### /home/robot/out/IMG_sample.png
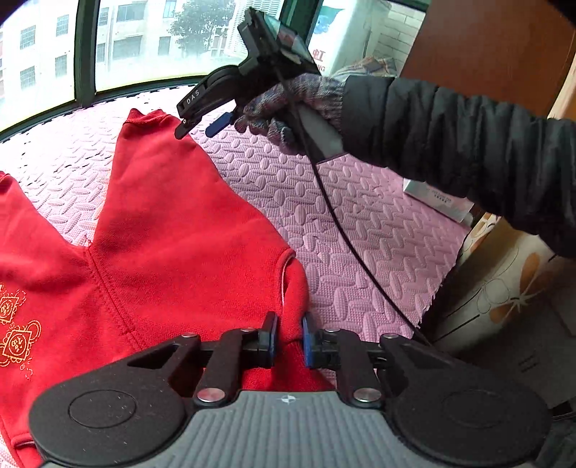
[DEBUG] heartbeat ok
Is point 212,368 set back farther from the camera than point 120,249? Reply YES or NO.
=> NO
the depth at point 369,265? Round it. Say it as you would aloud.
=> twenty-eight centimetres
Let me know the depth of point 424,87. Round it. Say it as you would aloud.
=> nineteen centimetres
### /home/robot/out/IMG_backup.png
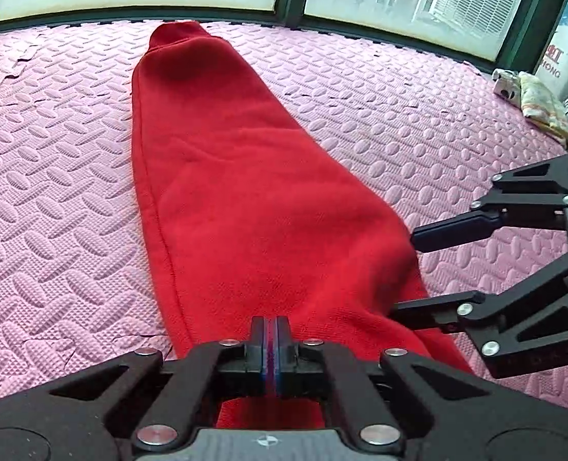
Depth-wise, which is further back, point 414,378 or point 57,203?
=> point 57,203
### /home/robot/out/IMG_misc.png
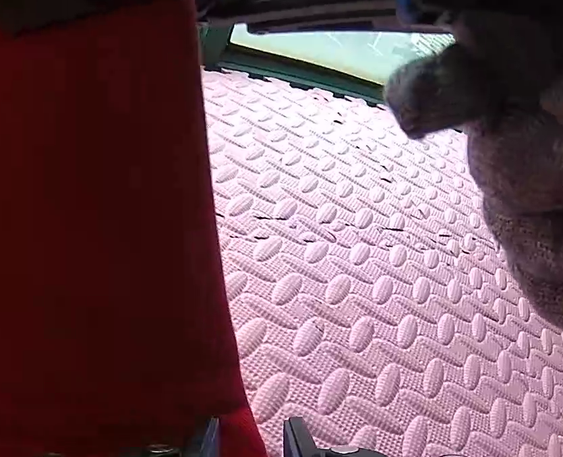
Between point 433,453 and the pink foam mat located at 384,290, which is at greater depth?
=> the pink foam mat located at 384,290
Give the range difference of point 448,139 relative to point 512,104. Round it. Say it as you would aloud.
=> fifty-seven centimetres
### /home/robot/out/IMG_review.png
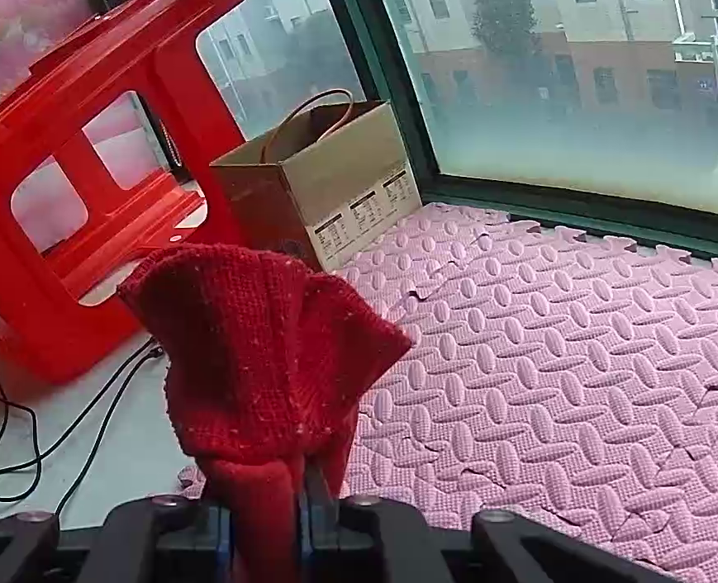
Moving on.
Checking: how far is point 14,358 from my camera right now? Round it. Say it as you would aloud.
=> sixty-eight centimetres
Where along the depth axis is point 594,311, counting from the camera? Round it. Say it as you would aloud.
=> forty-five centimetres
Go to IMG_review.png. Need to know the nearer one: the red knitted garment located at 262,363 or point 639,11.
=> the red knitted garment located at 262,363
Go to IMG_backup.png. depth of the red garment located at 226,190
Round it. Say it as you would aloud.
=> twenty-five centimetres
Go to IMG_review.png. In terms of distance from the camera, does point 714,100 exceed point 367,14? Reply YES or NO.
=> NO
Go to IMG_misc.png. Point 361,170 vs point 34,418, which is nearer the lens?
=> point 34,418
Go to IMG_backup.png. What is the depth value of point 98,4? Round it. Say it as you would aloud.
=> fifty-four centimetres
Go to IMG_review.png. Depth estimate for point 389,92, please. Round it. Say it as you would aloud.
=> sixty-nine centimetres
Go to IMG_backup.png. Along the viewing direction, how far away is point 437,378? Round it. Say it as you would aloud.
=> eight centimetres
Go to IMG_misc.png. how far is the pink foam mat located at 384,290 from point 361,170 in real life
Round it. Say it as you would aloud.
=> seventeen centimetres
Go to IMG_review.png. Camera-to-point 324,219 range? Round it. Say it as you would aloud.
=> sixty-four centimetres
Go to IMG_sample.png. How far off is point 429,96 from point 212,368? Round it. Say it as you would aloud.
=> twenty-five centimetres
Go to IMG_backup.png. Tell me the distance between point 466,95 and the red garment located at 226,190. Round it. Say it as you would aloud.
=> fifty-four centimetres
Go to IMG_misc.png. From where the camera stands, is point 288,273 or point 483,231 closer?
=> point 288,273
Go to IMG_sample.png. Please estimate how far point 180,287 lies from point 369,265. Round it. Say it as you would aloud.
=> nineteen centimetres
